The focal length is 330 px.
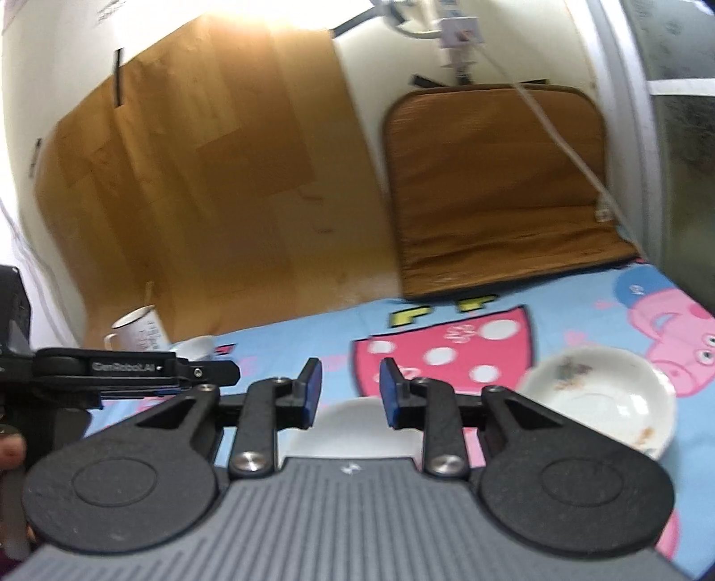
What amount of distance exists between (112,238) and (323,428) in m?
0.618

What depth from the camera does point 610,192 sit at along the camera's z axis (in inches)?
16.39

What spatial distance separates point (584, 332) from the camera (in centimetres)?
25.4

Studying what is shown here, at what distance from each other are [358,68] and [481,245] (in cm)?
31.6

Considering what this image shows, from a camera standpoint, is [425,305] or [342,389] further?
[425,305]

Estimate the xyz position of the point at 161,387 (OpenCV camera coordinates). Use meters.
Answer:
(-0.102, 0.055, 0.157)

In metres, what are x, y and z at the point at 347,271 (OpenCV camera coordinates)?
(0.000, -0.024, 0.531)

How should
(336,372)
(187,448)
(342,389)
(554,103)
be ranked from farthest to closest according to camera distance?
(554,103) → (336,372) → (342,389) → (187,448)

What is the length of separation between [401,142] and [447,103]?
0.289 ft

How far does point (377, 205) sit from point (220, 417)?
0.444 meters

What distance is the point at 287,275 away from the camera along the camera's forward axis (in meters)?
0.548

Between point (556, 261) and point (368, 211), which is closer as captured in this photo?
point (556, 261)

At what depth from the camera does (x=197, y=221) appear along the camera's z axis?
20.76 inches

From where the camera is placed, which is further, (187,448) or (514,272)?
(514,272)

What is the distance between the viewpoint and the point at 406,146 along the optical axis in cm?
42.9

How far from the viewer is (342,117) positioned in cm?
43.5

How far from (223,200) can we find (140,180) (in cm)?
18.5

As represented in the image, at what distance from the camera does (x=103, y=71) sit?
41.6 cm

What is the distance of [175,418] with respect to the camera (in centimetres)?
7.5

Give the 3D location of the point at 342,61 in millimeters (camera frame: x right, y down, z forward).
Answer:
(-7, -324, 400)

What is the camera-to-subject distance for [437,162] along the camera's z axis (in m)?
0.430

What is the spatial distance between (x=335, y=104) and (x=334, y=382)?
37.1cm

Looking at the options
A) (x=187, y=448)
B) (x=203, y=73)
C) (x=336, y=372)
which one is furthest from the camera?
(x=203, y=73)
